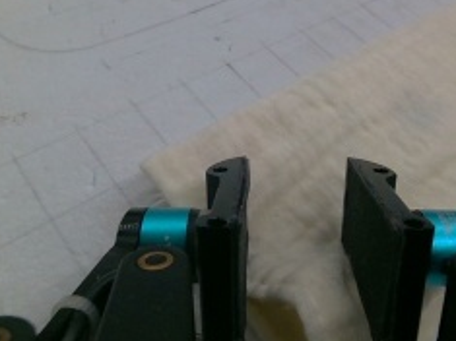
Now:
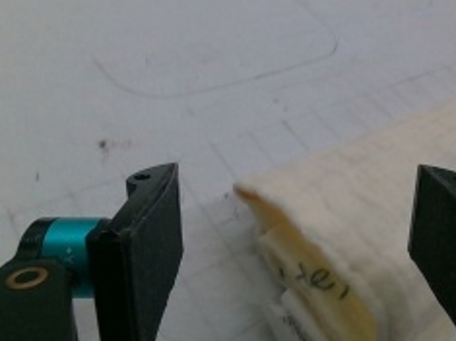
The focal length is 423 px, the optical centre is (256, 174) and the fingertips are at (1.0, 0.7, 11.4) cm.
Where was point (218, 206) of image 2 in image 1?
[140, 183]
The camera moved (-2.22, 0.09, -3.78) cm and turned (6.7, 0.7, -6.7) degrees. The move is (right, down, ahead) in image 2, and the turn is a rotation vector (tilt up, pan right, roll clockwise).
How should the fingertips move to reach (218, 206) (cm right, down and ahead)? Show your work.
Match in image 1: (140, 183)
Lens distortion: small
With the camera's turn undone = (140, 183) rotated by (-6.7, -0.7, 6.7) degrees = (130, 219)
Parallax in x = 130 - 218 = -88 px
Pixels from centre = 130 - 256 = -126 px
Depth = (focal length · move right - pixels from centre · move ahead) / parallax = (423 · (-2.22) - (-126) · (-3.78)) / (-88) = (-939.06 - 476.28) / (-88) = -1415.34 / (-88) = 16.1 cm
Right of the camera = (x - centre x) · depth / focal length = (218 - 256) · 16.1 / 423 = -1.4 cm
Down from the camera = (y - centre y) · depth / focal length = (206 - 174) · 16.1 / 423 = 1.2 cm
From the fingertips = (right, down, depth) - fingertips = (-1.4, 1.2, 16.1) - (1.0, 0.7, 11.4) = (-2.4, 0.5, 4.7) cm
Between the fingers? no
